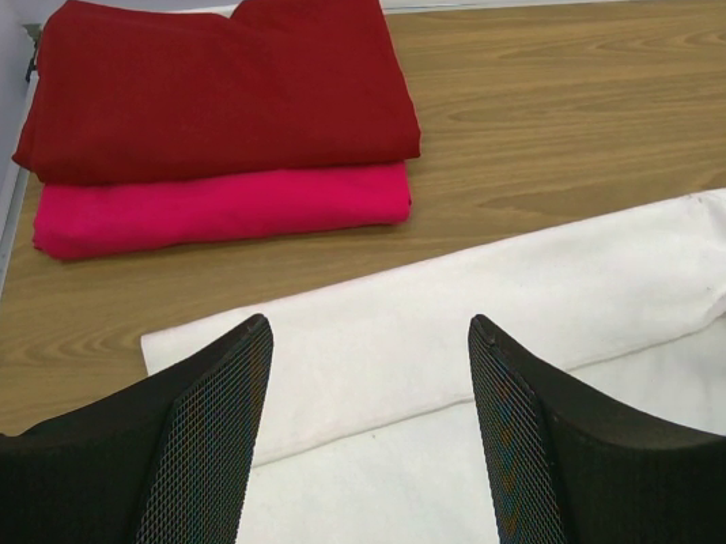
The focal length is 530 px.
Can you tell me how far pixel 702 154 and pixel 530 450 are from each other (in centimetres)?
46.0

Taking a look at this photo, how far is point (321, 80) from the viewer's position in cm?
40.9

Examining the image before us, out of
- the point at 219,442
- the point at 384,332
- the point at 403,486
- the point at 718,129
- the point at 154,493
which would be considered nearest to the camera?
the point at 154,493

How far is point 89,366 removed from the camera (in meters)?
0.367

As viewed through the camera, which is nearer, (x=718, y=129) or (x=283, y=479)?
(x=283, y=479)

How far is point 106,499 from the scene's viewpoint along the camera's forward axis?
0.219 feet

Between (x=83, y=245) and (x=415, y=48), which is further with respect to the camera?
(x=415, y=48)

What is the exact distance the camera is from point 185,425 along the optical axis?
0.297 ft

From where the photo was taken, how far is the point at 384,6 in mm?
530

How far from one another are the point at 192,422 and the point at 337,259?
1.011 ft

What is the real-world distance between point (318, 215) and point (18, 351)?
225 millimetres

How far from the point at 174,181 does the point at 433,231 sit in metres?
0.197

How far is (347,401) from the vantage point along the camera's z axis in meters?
0.348

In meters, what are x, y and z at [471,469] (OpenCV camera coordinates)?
(0.067, 0.123, 0.330)

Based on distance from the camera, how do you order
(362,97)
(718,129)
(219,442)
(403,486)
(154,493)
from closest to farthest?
(154,493)
(219,442)
(403,486)
(362,97)
(718,129)

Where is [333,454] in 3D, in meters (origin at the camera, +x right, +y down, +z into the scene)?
(-0.018, 0.114, 0.337)

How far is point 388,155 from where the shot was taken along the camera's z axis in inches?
15.72

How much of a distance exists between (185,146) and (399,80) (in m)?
0.170

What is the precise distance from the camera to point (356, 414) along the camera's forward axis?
345 millimetres

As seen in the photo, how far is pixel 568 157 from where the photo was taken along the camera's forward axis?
0.438 meters

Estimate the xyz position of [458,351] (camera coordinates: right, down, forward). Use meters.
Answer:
(0.065, 0.054, 0.361)

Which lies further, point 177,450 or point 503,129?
point 503,129

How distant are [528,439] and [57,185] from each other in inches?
15.93
